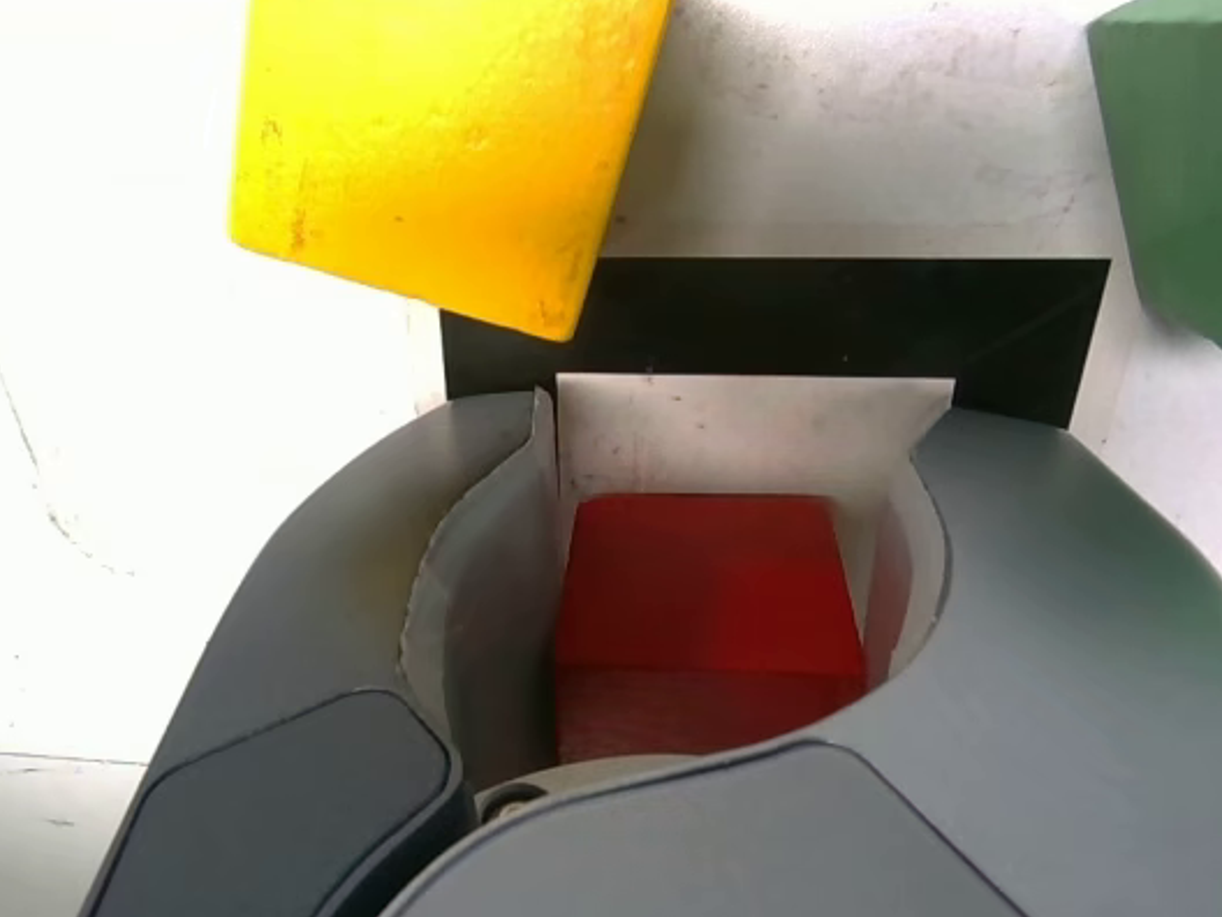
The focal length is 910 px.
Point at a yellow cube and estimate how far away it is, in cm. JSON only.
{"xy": [452, 105], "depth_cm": 9.0}
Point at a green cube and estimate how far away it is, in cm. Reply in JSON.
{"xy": [1216, 149], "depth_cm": 9.5}
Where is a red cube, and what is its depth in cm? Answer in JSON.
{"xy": [711, 591], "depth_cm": 12.8}
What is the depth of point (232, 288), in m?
0.144
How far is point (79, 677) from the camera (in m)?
0.187
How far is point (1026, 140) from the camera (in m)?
0.121
